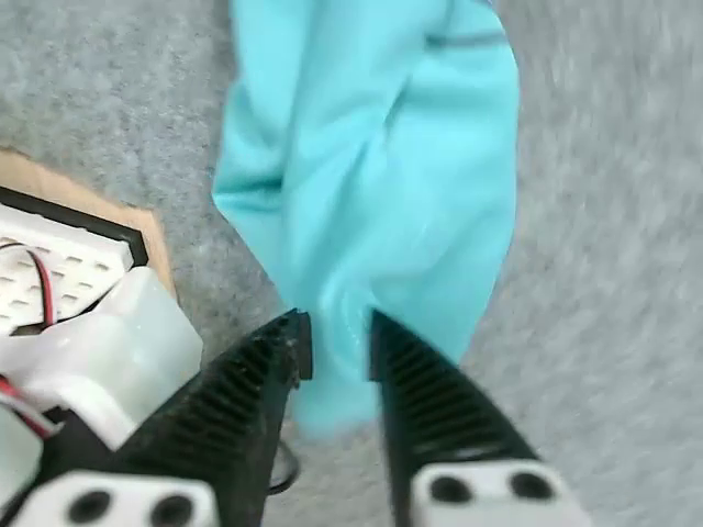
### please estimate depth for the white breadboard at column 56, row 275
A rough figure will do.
About 7 inches.

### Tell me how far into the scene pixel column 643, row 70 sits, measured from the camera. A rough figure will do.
About 8 inches.

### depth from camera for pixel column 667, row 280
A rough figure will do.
About 10 inches.

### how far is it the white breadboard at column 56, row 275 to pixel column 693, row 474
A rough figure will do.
About 15 inches.

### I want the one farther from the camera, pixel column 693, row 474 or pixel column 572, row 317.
Pixel column 693, row 474.

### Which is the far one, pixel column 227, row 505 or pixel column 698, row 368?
Pixel column 698, row 368.

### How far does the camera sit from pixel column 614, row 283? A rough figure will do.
About 10 inches.

